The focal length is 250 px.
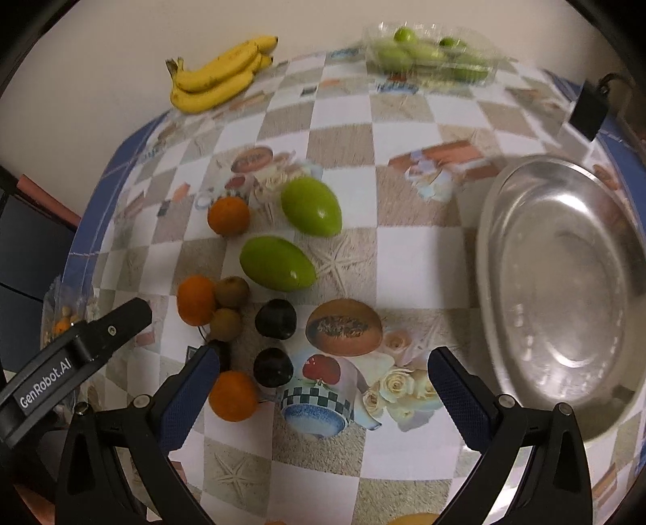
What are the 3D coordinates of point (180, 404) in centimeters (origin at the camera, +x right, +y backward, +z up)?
(-4.9, -6.8, -4.4)

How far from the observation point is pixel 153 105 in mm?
390

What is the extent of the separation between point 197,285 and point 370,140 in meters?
0.202

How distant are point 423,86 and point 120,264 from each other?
47.1cm

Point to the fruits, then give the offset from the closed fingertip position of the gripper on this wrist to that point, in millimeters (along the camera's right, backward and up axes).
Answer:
[278,268], offset (-30, -33, 42)

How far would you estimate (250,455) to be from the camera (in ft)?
0.503

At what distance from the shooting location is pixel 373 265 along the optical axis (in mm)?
176

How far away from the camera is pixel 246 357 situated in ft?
0.587

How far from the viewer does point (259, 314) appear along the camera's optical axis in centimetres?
16.5

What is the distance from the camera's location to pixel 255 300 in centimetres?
19.1

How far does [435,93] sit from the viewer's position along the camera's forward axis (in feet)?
0.693

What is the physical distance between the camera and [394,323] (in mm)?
160

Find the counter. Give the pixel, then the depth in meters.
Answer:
(420, 250), 0.169 meters

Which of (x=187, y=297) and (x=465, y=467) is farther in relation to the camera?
(x=187, y=297)

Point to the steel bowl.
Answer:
[561,291]

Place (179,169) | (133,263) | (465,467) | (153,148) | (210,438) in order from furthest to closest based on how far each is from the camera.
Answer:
1. (153,148)
2. (179,169)
3. (133,263)
4. (210,438)
5. (465,467)

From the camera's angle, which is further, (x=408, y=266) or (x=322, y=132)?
(x=322, y=132)

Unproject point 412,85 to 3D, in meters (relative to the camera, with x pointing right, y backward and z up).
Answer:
(0.113, -0.224, 0.241)

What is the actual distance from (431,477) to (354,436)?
66 millimetres

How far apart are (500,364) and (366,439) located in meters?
0.098
